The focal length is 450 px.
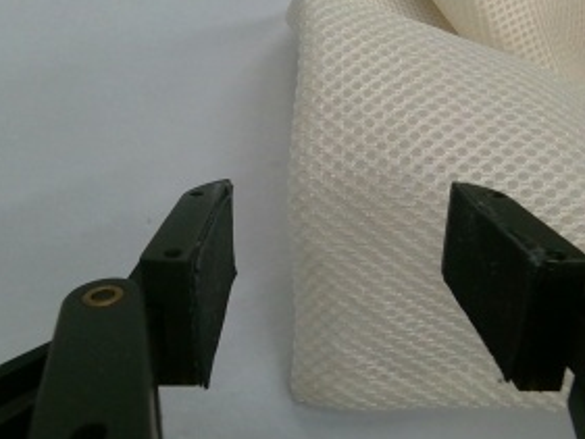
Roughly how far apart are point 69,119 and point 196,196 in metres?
0.105

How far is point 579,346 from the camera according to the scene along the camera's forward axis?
71 mm

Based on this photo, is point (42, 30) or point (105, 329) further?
point (42, 30)

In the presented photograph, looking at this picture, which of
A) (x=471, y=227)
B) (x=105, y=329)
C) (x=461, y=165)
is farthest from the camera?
(x=461, y=165)

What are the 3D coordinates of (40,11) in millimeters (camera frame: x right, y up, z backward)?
(-107, 89, -188)

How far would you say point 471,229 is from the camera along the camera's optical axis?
91mm

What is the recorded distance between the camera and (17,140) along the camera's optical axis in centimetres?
16.6

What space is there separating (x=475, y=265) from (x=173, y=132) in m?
0.135

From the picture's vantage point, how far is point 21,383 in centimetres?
6.7

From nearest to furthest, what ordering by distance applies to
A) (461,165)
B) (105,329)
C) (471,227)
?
(105,329) → (471,227) → (461,165)

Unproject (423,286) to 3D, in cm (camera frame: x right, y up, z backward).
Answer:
(3.9, -2.0, -13.3)

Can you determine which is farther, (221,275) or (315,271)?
(315,271)

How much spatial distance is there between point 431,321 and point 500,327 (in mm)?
53

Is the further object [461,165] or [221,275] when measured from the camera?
[461,165]

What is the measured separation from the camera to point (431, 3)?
24.1cm

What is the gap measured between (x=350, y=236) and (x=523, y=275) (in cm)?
6.6

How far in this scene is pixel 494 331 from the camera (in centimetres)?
8.3

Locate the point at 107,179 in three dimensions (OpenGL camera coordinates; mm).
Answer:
(-70, 15, -170)

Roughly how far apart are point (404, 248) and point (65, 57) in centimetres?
15.6

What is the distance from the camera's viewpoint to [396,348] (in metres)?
0.137

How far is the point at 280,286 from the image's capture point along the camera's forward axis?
17.2 cm

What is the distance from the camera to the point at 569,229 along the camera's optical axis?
0.129m

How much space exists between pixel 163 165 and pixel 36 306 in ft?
0.220
